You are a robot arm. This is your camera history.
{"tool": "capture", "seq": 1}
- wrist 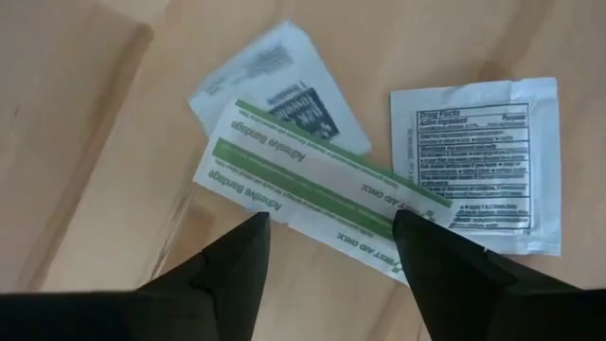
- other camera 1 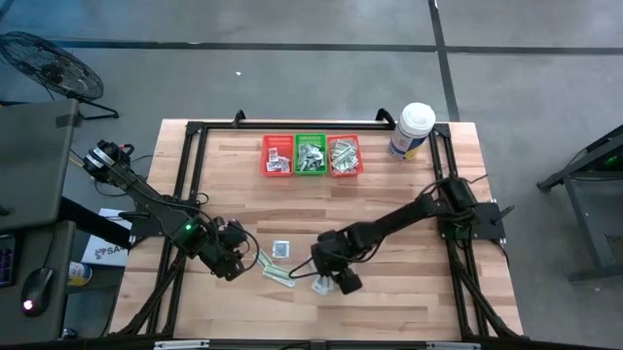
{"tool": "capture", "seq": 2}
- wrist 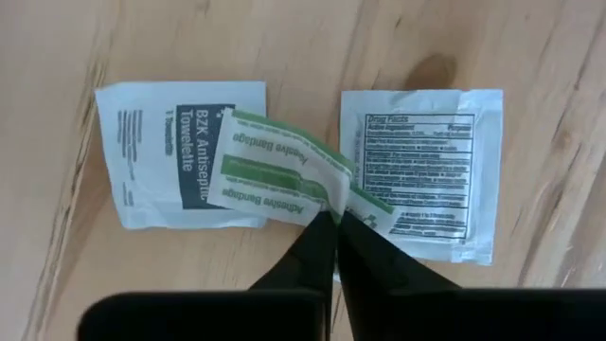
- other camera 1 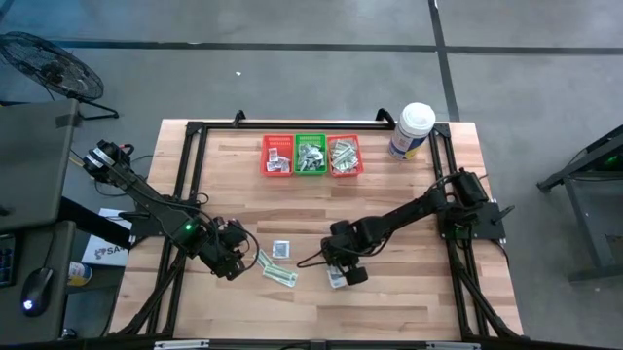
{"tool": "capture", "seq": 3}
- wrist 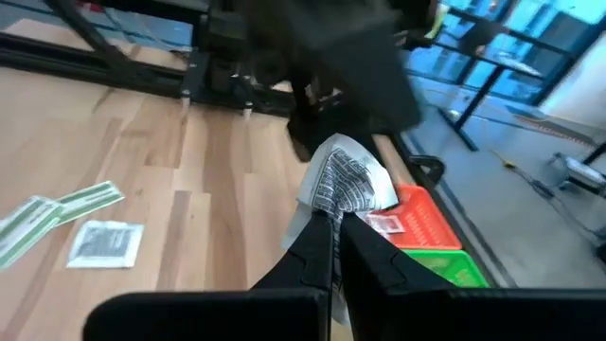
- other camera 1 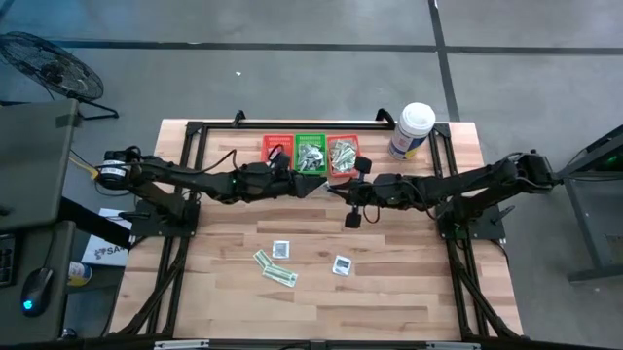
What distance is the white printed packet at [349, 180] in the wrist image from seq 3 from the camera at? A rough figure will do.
11 cm
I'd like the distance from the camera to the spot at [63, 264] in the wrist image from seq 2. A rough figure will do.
9 cm
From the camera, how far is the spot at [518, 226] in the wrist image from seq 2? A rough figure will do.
9 cm
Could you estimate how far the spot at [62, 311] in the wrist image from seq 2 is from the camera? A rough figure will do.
10 cm
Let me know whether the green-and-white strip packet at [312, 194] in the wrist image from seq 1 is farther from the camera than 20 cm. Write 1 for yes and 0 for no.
0
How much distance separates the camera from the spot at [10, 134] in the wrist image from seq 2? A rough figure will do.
9 cm
